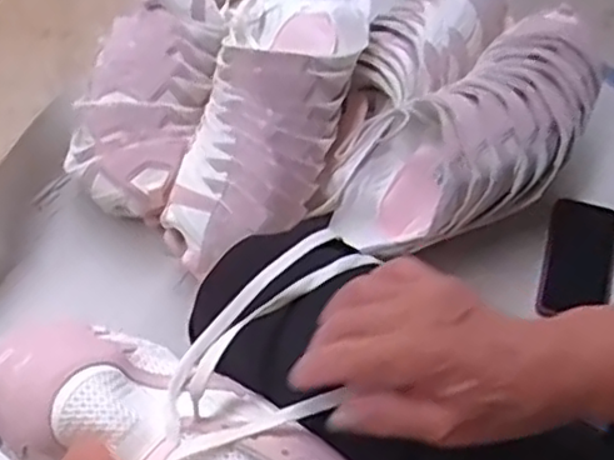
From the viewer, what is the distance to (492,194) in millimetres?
864

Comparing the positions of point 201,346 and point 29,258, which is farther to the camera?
point 29,258

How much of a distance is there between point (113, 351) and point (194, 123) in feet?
1.913

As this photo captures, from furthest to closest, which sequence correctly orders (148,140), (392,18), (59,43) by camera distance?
1. (59,43)
2. (392,18)
3. (148,140)

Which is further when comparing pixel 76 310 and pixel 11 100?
pixel 11 100

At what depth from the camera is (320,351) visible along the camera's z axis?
368 millimetres

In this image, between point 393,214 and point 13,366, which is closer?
point 13,366

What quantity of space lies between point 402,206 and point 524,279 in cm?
21.7

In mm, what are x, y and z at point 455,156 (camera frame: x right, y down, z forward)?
(162, -79, 839)

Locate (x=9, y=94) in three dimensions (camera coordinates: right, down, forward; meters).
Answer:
(-0.444, -0.202, 1.144)

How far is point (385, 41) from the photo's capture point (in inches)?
38.91

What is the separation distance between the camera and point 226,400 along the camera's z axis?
0.417 m

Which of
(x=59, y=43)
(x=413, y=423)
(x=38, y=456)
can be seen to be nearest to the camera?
(x=413, y=423)

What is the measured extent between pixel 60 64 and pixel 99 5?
11.9 cm

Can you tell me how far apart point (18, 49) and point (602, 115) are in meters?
0.874

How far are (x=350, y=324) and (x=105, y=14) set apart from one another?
0.975 metres

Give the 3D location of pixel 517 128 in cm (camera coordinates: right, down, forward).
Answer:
(23.6, -11.4, 87.0)

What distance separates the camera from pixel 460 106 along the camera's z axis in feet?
2.822

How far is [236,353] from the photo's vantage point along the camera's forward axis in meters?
0.444

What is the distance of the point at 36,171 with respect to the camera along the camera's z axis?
36.45 inches

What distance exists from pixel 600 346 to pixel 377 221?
1.966 ft

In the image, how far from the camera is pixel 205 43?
0.963 metres

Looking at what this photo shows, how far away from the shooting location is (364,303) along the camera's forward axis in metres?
0.382
